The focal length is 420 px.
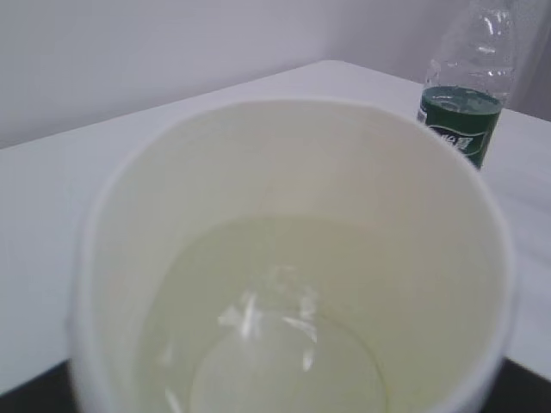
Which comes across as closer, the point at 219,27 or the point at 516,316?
the point at 516,316

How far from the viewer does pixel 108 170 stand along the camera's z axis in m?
0.357

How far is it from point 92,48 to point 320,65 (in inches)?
13.89

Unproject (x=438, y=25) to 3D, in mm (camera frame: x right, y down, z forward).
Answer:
(354, -363, 928)

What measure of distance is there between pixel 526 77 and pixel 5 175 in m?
1.919

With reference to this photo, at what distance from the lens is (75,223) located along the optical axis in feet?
0.979

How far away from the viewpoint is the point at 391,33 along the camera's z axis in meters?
0.805

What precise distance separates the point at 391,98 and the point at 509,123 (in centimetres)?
14.2

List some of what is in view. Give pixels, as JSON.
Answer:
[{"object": "water", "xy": [275, 330]}]

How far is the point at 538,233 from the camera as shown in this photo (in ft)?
1.071

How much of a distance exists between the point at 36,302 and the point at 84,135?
209 millimetres

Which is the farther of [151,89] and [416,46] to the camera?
[416,46]

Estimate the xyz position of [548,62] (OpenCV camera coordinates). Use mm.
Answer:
(1150, -548, 1797)

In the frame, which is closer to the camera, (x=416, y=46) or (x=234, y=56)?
(x=234, y=56)

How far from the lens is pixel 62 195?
324mm

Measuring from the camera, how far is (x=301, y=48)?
0.635 meters

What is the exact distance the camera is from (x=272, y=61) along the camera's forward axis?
0.602 meters

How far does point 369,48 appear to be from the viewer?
0.774 m
